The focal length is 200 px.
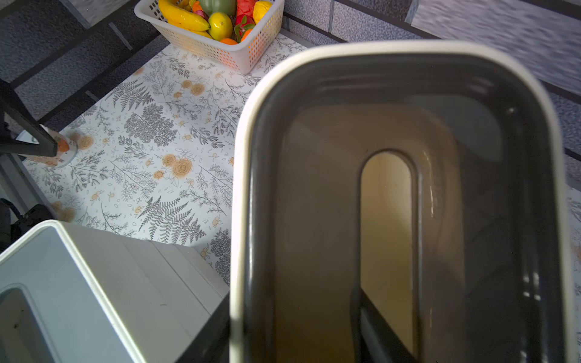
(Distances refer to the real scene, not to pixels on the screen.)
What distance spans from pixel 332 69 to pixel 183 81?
0.632m

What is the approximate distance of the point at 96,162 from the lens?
1.615 feet

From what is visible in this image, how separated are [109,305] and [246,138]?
185 millimetres

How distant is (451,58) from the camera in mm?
73

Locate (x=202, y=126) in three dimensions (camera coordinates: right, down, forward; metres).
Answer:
(-0.228, -0.132, 0.509)

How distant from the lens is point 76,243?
0.184 meters

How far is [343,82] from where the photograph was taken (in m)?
0.076

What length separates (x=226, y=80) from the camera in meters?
0.558

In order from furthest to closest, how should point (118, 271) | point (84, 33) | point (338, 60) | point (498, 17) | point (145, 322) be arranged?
point (84, 33) > point (498, 17) > point (118, 271) > point (145, 322) > point (338, 60)

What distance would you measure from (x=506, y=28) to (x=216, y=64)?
2.068 ft

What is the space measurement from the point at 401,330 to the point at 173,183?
488 millimetres

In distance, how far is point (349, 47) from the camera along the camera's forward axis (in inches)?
2.84

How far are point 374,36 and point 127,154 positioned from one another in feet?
2.142

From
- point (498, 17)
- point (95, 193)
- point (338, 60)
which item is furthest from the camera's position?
point (95, 193)

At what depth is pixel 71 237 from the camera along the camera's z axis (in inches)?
7.25

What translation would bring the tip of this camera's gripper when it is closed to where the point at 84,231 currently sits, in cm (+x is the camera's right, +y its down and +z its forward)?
(-21.2, -0.5, 10.9)

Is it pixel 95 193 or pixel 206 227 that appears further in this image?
pixel 95 193

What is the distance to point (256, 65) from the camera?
56.8cm

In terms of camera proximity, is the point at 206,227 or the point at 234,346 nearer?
the point at 234,346

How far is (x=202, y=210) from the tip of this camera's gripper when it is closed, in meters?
0.388

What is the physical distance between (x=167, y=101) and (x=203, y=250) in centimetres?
39.1

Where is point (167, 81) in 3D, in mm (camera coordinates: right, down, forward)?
(-355, -266, 570)

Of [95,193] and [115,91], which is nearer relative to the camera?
[95,193]

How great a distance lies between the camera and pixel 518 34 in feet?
1.108

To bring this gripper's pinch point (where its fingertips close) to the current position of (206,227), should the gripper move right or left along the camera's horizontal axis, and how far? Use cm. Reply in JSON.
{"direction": "left", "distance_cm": 18.0}

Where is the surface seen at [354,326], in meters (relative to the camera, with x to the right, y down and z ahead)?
(0.025, 0.054, 0.082)

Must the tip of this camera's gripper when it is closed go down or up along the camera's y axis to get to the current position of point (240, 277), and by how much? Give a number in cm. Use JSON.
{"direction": "up", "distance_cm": 1.8}
